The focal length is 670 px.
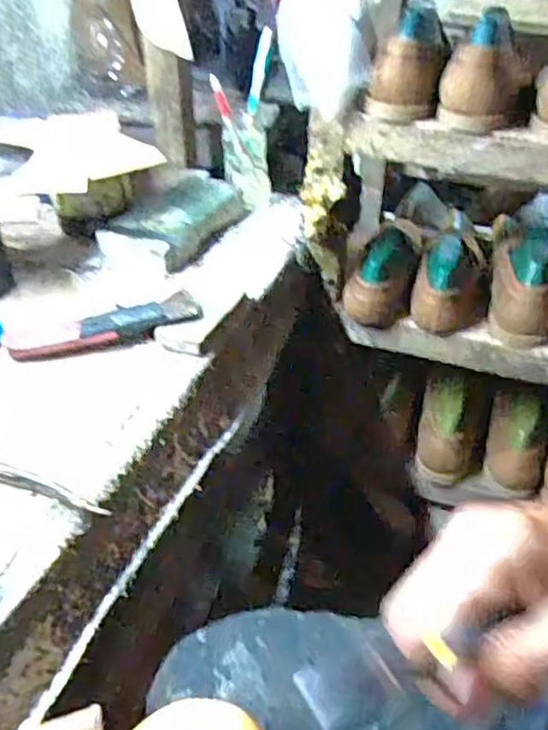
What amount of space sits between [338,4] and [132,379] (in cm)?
42.0

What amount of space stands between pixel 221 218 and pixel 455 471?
47.9cm

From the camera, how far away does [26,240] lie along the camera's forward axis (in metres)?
0.832

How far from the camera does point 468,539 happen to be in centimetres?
30.3

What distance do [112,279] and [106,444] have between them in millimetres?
289

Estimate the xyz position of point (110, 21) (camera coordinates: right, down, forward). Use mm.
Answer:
(-265, -566, 1104)

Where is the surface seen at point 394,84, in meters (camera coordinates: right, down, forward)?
(0.126, -0.293, 0.678)

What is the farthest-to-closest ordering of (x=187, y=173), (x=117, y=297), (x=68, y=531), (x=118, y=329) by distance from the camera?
1. (x=187, y=173)
2. (x=117, y=297)
3. (x=118, y=329)
4. (x=68, y=531)

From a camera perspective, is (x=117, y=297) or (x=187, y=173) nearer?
(x=117, y=297)

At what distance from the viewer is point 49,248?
2.716 ft

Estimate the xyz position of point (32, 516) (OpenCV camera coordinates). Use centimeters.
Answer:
(-17.2, 10.8, 50.0)

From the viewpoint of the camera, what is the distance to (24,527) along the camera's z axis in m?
0.494

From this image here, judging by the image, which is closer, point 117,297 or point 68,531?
point 68,531

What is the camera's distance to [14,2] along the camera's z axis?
3.758 feet

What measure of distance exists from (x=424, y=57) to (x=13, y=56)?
2.659ft

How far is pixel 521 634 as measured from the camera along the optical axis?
0.278 meters

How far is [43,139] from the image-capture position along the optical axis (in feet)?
2.795

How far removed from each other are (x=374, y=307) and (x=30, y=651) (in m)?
0.531

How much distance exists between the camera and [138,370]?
0.630 meters

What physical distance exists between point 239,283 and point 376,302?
0.187 m

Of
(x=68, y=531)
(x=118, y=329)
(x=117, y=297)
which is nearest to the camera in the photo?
(x=68, y=531)

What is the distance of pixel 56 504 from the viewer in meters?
0.505
